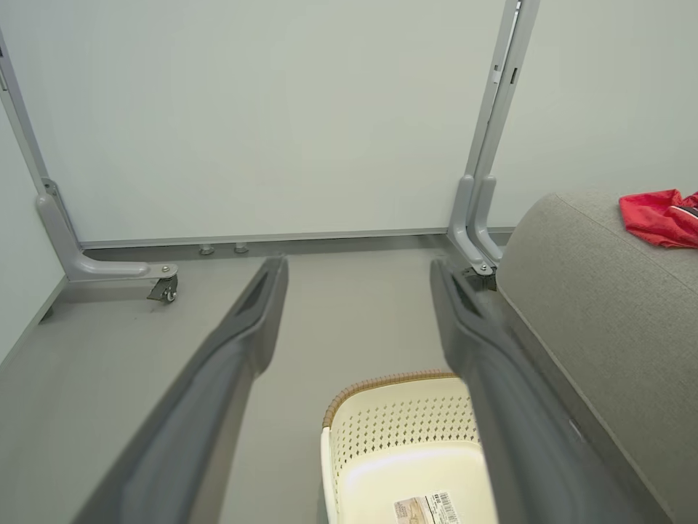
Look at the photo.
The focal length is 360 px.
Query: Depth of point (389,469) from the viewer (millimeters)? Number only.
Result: 528
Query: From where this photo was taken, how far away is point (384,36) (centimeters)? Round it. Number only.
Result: 70
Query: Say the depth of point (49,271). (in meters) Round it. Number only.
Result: 0.66
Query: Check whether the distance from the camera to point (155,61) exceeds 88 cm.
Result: no
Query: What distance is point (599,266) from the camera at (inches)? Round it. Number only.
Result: 20
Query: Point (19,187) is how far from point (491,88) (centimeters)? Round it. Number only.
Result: 95
